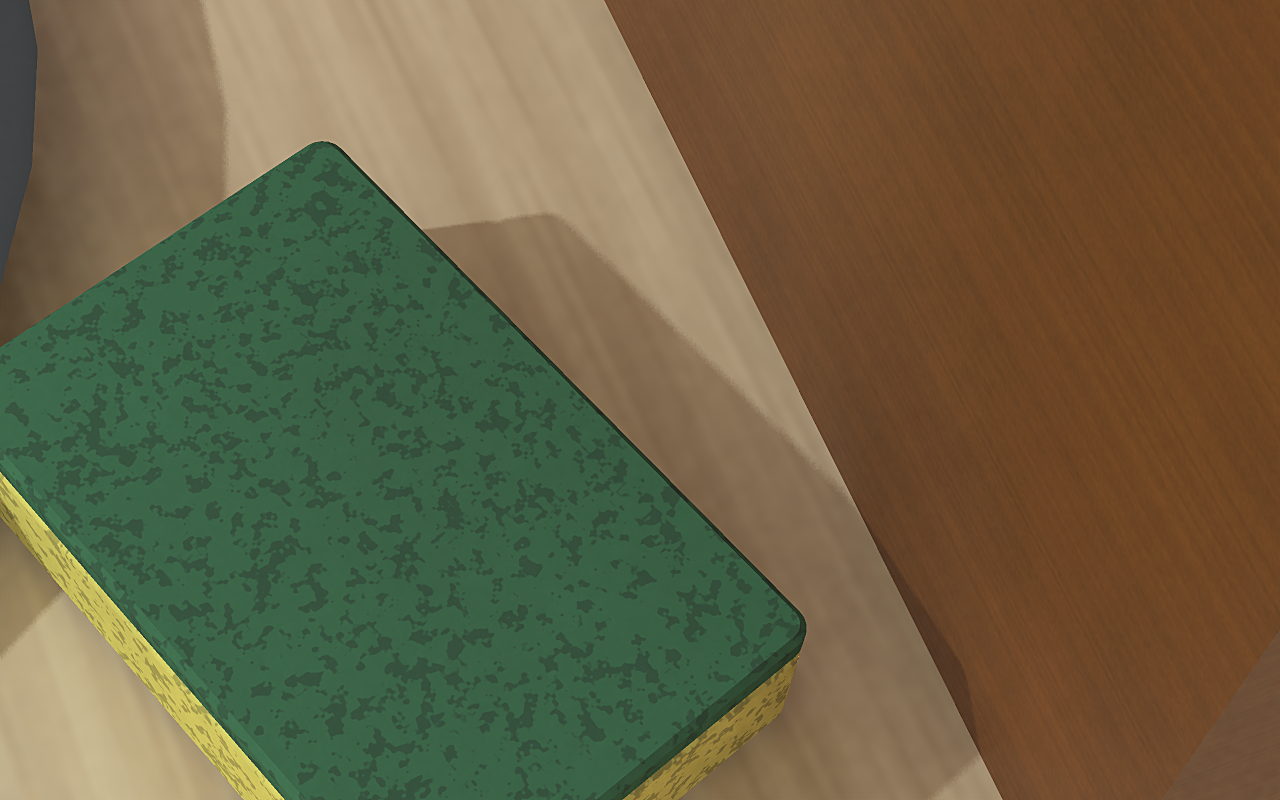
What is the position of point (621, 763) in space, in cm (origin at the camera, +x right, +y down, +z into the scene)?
(-0.2, 4.7, 33.0)

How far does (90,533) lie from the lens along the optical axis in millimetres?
340

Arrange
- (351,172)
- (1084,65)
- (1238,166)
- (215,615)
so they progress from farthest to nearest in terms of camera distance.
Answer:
1. (351,172)
2. (215,615)
3. (1084,65)
4. (1238,166)

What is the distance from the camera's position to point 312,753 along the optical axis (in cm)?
32.7

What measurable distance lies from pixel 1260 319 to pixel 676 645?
112 millimetres

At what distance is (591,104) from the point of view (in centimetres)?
41.6

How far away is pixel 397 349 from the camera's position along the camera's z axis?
358 mm

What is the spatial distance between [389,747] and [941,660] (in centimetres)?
8.5

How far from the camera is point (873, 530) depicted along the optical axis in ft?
1.242

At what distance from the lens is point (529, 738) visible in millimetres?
331

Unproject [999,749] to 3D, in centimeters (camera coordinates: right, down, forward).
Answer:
(5.0, 4.8, 35.6)

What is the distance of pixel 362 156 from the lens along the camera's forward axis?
16.03 inches

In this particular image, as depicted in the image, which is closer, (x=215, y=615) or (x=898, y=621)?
(x=215, y=615)

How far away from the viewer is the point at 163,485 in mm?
345

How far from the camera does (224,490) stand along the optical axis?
0.345m

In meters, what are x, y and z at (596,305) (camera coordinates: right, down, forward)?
(-0.007, -0.015, 0.397)

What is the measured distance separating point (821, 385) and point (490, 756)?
84 millimetres

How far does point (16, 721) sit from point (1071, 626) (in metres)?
0.146

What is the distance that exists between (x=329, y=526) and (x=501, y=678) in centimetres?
3.2

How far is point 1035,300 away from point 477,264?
123 mm

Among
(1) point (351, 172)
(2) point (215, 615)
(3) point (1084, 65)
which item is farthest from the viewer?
(1) point (351, 172)

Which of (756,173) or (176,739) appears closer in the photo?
(176,739)

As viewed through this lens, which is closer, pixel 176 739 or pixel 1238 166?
pixel 1238 166
